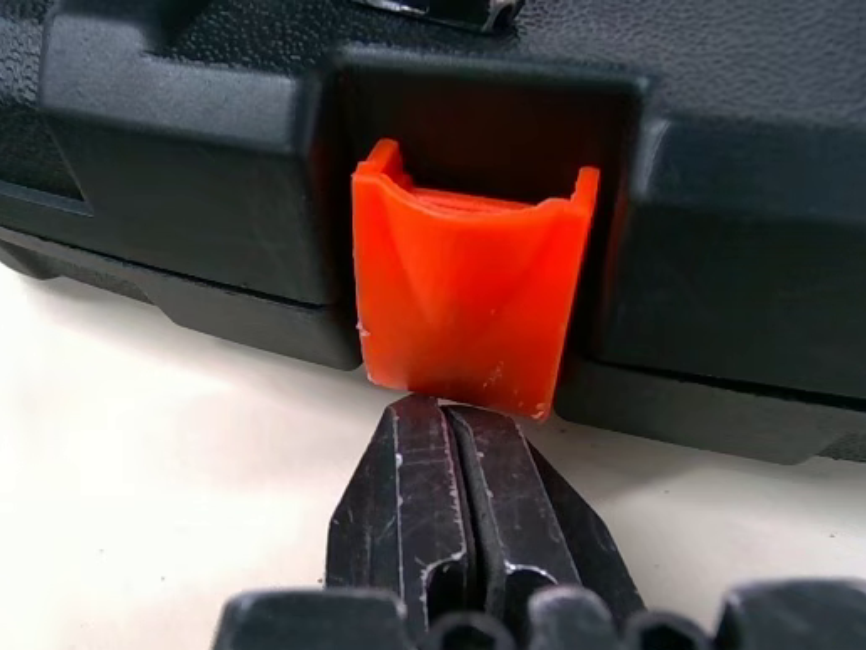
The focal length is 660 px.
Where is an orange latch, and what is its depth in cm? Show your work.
Pixel: (467, 277)
Opposite edges: (355, 249), (573, 295)
Size in pixels = √((573 − 355)² + (295 − 249)²) = 223 px
Physical size ≈ 2.6 cm
Distance = focal length × physical size ÷ size in pixels = 660 × 2.6 ÷ 223 = 7.7 cm
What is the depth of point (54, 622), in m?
0.11
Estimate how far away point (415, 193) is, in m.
0.08
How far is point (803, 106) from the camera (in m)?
0.06
